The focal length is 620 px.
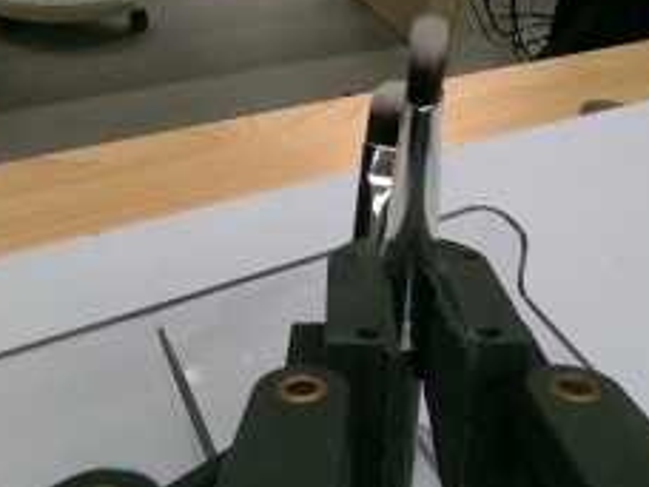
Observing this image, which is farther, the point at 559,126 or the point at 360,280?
the point at 559,126

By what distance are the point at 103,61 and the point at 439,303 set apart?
167.4 cm

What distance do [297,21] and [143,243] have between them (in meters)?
1.690

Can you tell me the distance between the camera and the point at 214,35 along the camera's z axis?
68.26 inches

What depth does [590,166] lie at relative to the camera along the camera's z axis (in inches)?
13.46

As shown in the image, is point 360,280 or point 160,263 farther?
point 160,263

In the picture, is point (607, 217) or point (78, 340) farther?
point (607, 217)

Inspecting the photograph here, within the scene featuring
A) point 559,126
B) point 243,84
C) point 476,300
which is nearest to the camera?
point 476,300

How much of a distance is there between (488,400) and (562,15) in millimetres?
1586

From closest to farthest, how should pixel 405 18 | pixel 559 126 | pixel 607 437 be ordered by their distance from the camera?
pixel 607 437 < pixel 559 126 < pixel 405 18

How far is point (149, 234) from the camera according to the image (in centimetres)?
28.0

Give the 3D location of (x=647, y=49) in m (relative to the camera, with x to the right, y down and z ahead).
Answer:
(0.268, -0.160, 0.505)

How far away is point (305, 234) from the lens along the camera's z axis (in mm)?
286

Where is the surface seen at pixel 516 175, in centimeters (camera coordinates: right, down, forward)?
(10.4, -3.7, 33.1)

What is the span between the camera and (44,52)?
1597mm

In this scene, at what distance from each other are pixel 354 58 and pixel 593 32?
24.06 inches

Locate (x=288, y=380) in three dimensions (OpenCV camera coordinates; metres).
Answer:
(-0.004, 0.016, 0.073)

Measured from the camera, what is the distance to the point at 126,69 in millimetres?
1564

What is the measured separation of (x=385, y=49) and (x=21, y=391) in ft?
5.738

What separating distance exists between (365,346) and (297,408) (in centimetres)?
1.5

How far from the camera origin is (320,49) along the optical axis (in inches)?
67.67

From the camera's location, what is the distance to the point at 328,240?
0.284 metres

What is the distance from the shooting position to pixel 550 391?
6.9 cm
